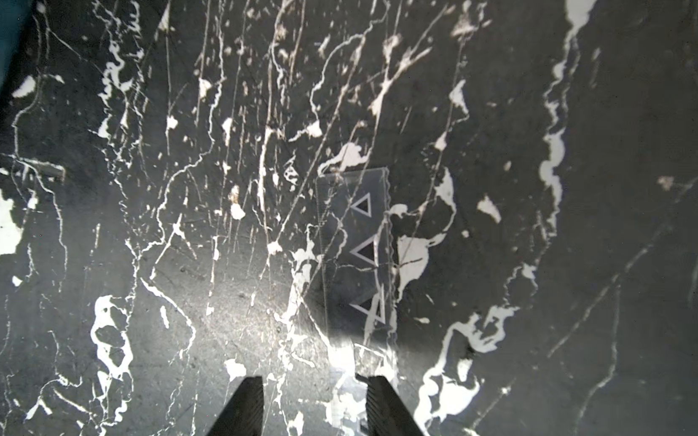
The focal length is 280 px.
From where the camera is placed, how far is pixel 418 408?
132 mm

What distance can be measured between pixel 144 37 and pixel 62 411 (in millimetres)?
199

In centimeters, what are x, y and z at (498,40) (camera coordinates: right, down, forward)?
(5.7, -6.4, 12.0)

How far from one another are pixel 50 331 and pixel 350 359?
16.9 cm

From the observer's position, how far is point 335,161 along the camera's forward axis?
0.125 metres

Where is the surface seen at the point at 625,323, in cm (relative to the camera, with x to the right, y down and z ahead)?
(11.0, 4.0, 12.6)

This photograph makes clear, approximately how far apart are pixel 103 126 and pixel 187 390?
133 mm

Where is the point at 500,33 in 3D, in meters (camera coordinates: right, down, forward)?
(0.057, -0.066, 0.119)

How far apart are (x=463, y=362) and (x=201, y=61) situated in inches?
6.77

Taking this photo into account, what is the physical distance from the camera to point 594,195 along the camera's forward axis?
0.123 m

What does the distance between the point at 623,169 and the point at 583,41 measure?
0.154 ft

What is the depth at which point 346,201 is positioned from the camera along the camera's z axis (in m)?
0.126

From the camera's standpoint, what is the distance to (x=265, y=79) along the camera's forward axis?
12.4cm

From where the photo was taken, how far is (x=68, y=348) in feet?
0.455

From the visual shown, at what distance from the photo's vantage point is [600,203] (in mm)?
123

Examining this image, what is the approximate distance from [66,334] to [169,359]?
64 mm

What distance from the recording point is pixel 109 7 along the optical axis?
0.404 feet

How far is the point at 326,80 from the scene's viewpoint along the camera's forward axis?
12.3 centimetres
